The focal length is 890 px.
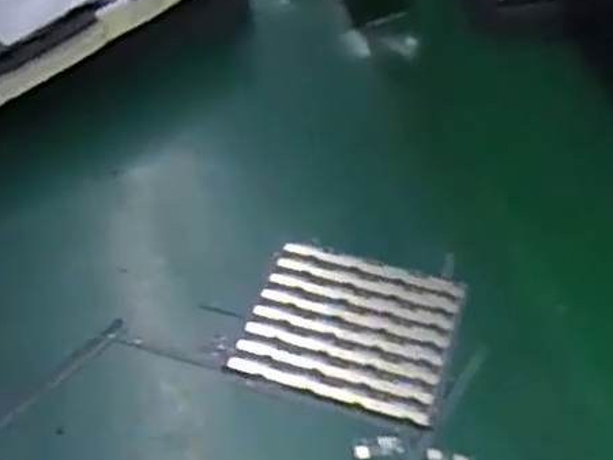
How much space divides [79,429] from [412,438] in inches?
6.24

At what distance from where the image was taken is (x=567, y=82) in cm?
79.8

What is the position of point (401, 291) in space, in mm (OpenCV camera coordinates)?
(52, 34, 487)

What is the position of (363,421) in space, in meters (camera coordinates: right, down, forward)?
(0.027, 0.093, 0.431)

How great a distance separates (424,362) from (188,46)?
0.973ft

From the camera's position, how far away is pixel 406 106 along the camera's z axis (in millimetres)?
724

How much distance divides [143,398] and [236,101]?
30.5 centimetres

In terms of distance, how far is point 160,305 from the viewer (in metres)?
0.486

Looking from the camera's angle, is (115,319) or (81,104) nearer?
(115,319)

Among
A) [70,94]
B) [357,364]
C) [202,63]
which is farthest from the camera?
[202,63]

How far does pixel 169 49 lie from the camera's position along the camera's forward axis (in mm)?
616

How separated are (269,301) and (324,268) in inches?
1.51

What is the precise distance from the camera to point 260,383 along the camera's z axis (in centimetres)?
44.5

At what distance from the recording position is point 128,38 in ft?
1.910

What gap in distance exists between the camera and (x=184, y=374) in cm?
44.7

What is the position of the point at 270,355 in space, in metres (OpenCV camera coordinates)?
(-0.018, 0.064, 0.455)

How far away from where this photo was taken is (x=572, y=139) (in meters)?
0.851

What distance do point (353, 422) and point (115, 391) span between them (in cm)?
11.8

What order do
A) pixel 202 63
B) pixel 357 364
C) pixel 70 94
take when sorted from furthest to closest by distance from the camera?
pixel 202 63 → pixel 70 94 → pixel 357 364

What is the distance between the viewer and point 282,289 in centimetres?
48.5

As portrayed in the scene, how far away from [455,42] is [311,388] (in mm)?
344

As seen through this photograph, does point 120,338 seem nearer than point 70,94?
Yes
